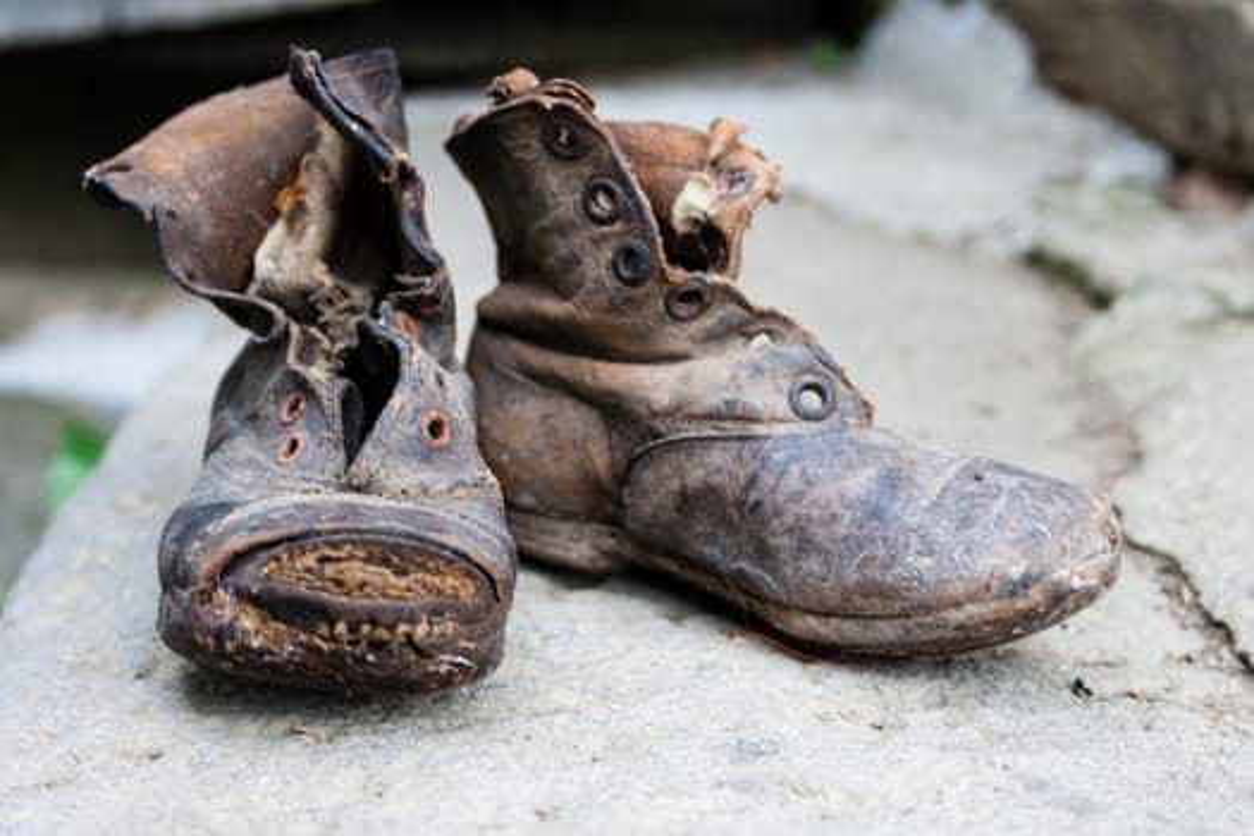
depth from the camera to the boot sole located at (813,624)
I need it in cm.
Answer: 95.7 cm
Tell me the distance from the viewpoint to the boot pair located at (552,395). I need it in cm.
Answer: 103.4 cm
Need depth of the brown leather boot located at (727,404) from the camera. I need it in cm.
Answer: 98.7 cm
